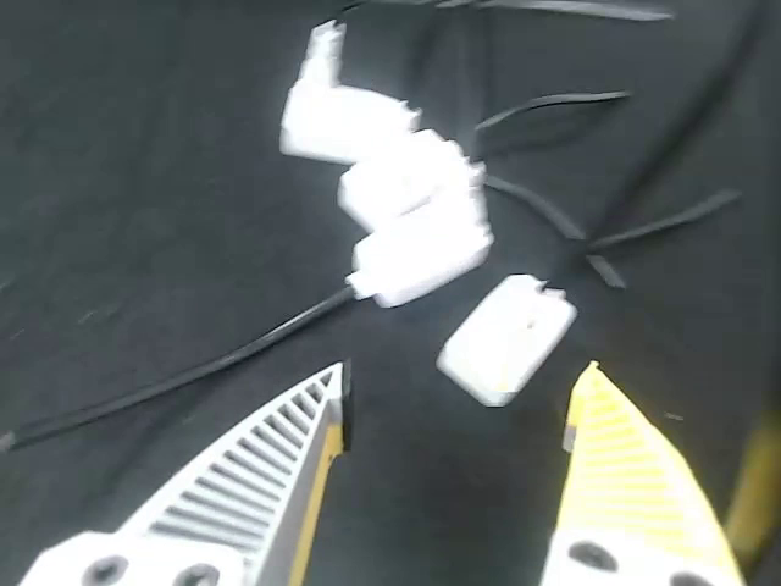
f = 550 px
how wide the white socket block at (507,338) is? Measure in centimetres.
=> 3.2cm
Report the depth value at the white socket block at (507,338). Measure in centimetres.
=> 20.3cm
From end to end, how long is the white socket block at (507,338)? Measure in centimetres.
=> 5.3cm
